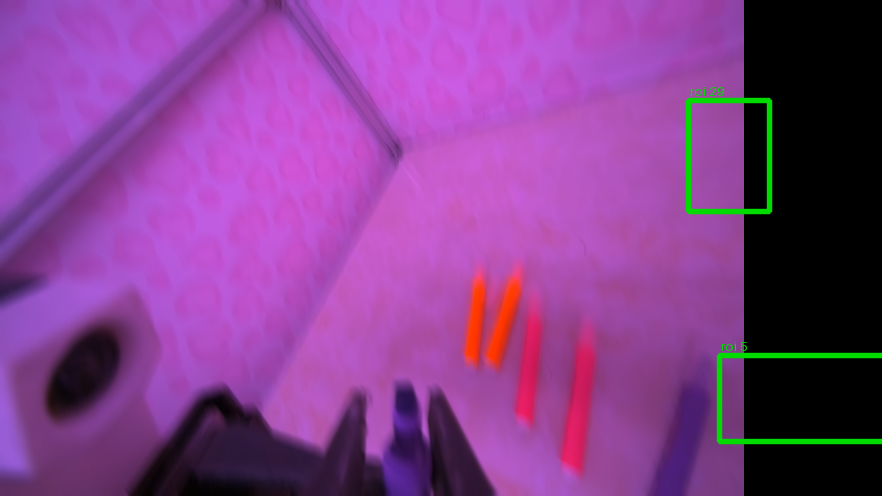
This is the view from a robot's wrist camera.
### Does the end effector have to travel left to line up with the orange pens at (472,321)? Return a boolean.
False

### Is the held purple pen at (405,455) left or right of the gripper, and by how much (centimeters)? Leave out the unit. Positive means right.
+0.4

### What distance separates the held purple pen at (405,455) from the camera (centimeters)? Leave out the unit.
7.6

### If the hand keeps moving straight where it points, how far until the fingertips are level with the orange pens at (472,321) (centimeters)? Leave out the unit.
19.6

